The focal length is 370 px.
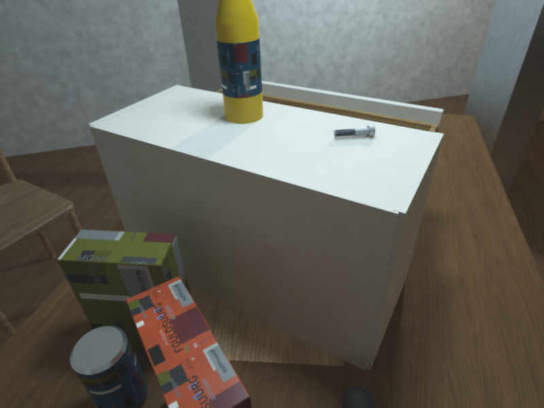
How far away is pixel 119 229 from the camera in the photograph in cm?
82.5

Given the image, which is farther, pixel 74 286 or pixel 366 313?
pixel 74 286

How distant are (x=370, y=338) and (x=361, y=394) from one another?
7.0 centimetres

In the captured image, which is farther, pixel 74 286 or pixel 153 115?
pixel 153 115

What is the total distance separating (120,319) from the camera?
545 mm

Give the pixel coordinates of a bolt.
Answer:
[356,132]

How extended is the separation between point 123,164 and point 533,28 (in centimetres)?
176.0

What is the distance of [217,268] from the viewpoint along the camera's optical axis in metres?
0.602

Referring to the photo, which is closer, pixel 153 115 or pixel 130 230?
pixel 153 115

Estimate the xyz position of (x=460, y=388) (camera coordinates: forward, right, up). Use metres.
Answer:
(0.516, 0.262, -0.257)

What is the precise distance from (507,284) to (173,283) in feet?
1.935

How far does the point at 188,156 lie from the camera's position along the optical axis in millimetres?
490

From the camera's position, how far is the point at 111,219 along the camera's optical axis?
212.8 centimetres

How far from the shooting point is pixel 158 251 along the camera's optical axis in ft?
1.591

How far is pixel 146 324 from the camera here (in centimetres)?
36.2

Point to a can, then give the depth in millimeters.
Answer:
(109, 368), 433 millimeters

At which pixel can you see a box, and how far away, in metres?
[119,273], 0.482 metres

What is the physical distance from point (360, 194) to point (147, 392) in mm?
403

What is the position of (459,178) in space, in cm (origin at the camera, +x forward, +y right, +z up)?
(94.4, 47.7, 6.5)

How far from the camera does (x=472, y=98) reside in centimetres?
234.5
